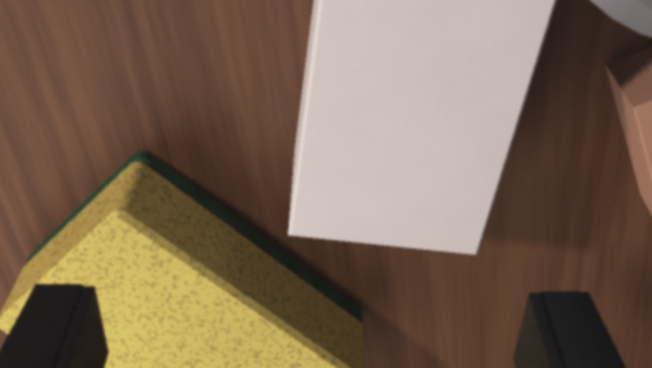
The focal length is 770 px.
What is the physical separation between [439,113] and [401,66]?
0.018 metres

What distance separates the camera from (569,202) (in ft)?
0.913

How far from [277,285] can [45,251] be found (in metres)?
0.084

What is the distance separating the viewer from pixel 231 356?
274 millimetres

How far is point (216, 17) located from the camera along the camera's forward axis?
23.7 cm

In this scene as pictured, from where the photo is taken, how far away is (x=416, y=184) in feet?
0.707

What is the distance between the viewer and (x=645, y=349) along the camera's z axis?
0.323m

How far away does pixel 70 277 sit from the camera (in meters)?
0.252

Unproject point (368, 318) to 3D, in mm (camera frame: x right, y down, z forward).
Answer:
(17, 54, 314)

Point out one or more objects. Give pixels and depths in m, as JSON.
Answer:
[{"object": "sponge", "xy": [199, 312], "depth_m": 0.261}, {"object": "box", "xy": [416, 47], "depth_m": 0.190}]

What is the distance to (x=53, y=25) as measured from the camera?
0.239 m

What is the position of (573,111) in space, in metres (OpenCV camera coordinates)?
(0.082, -0.024, 0.256)

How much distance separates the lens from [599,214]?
0.281m
